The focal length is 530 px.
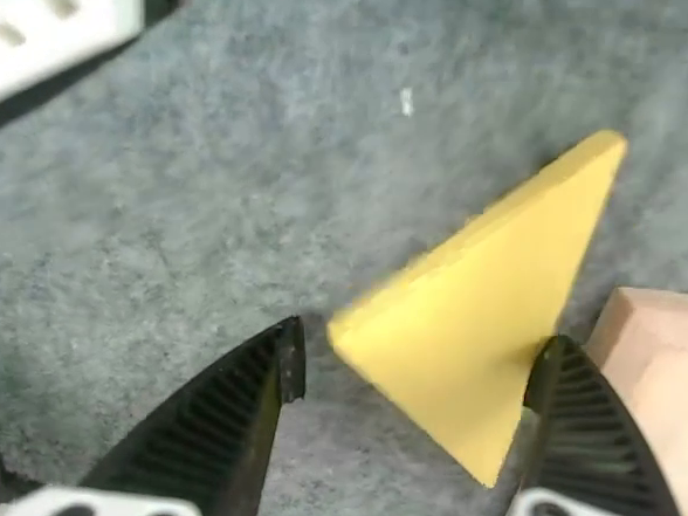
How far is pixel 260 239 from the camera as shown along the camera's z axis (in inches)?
4.95

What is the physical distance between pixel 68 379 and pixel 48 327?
18mm

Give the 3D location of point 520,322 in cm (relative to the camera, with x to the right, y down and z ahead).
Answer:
(4.3, 1.6, 13.2)

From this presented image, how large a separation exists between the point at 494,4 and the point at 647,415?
113 mm

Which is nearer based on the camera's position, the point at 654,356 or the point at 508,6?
the point at 508,6

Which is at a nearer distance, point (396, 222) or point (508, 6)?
point (508, 6)

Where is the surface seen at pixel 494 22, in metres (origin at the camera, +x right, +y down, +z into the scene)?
(0.029, -0.045, 0.102)

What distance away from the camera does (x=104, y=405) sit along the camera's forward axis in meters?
0.151

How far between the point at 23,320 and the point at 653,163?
6.11 inches

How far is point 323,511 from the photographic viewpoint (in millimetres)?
175

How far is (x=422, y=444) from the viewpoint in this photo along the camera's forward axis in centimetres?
16.1

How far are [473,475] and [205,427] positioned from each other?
0.346 feet

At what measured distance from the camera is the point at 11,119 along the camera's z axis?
4.30 inches

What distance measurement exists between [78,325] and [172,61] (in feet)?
0.243

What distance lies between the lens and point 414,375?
136 mm

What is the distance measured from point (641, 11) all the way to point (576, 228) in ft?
0.146

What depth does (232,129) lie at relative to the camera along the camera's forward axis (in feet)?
0.367

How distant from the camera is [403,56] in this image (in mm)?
105

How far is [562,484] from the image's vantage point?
3.21 inches

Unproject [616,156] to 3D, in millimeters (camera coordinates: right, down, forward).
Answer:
(56, -21, 112)
